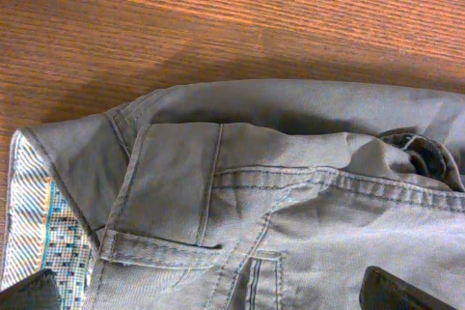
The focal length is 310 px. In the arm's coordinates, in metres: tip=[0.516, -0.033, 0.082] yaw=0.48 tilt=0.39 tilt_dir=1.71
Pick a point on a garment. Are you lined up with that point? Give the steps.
Garment: pixel (240, 188)
Going straight down, the gripper lands at: (197, 243)
Error right in the picture ~ 0.020 m
Error up in the picture ~ 0.023 m
Picture right, in the arm's axes = (cos(yaw), sin(yaw)) = (cos(0.48), sin(0.48)) = (0.887, 0.462)
Picture up, in the arm's axes = (-sin(yaw), cos(yaw)) = (-0.462, 0.887)
Move = error right * picture right + error up * picture up = 0.020 * (0.887, 0.462) + 0.023 * (-0.462, 0.887) = (0.007, 0.030) m
Target = tip + move = (0.516, -0.033) + (0.007, 0.030) = (0.523, -0.003) m
Length of the move = sqrt(0.007**2 + 0.030**2) = 0.031 m
Lined up (within 0.02 m)? 0.031 >= 0.02, so no
